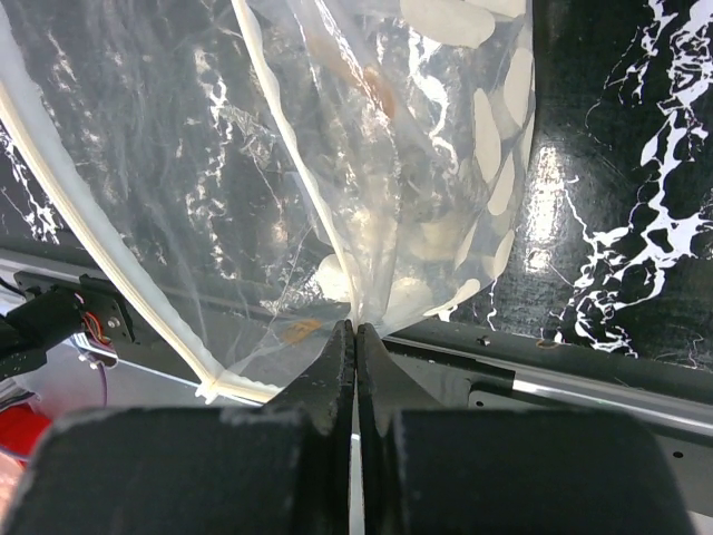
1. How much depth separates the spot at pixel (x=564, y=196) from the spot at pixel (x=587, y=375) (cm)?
5.8
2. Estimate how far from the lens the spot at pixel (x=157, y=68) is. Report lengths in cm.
34.6
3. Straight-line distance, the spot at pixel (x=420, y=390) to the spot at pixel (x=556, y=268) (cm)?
23.7
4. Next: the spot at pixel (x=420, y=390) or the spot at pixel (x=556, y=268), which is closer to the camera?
spot at pixel (x=420, y=390)
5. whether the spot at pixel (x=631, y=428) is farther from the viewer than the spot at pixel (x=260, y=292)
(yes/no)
No.
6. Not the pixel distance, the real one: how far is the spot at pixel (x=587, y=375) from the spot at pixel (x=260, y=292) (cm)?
28.8
